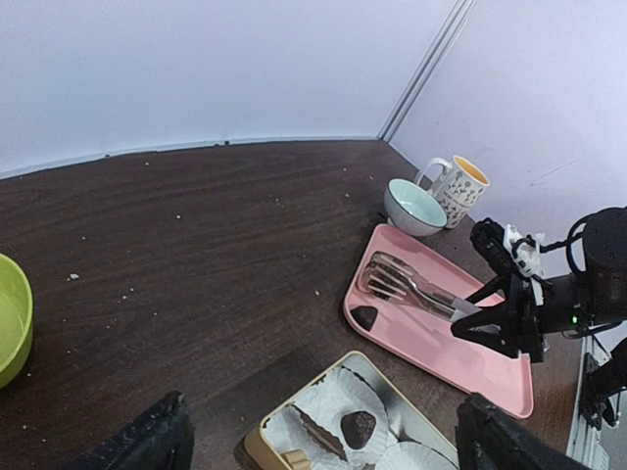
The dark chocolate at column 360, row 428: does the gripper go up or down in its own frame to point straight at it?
Down.
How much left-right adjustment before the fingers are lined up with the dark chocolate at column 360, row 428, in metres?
Right: 0.03 m.
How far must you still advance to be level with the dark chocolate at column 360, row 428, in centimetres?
10 cm.
